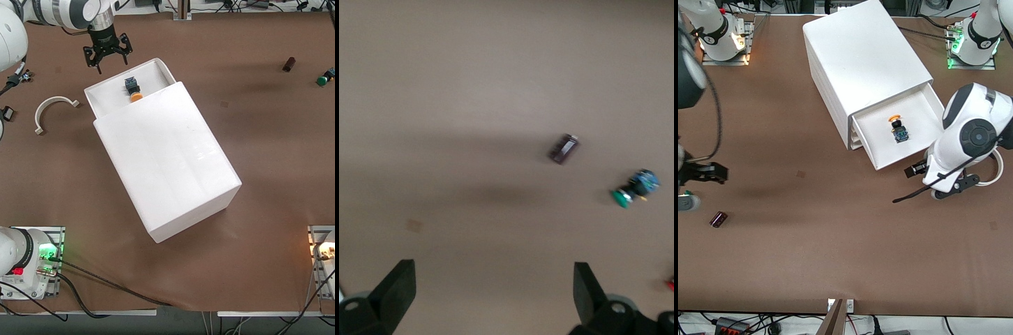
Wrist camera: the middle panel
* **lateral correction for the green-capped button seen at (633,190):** right
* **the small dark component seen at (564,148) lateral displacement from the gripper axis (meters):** 0.101 right
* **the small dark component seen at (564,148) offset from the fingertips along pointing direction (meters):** 0.316
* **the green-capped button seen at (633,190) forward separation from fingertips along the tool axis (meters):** 0.323
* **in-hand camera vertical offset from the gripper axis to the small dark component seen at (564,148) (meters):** 0.058 up
